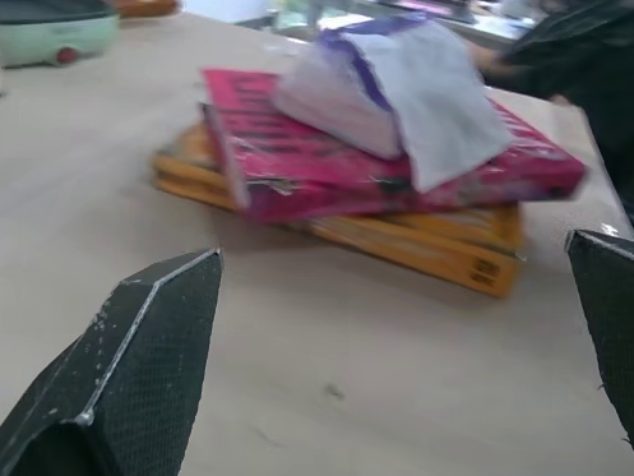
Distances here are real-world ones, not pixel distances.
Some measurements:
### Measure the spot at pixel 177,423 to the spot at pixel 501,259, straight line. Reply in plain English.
The distance is about 0.221 meters.

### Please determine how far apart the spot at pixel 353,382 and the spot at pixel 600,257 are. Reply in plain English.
Close to 0.135 meters.

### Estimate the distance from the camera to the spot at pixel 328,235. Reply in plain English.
It's roughly 0.298 meters from the lens.

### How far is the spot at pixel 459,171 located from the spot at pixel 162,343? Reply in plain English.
Estimated: 0.241 meters.

